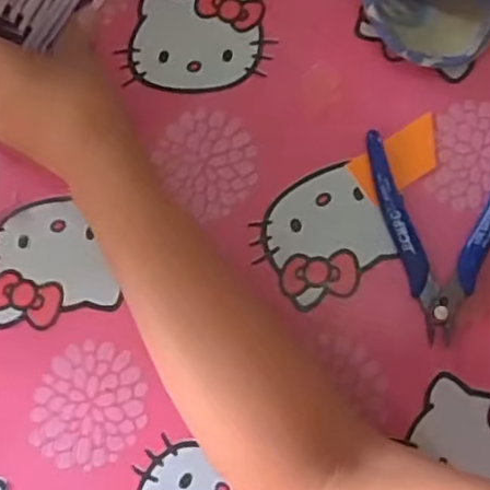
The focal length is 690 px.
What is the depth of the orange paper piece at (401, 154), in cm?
39.9
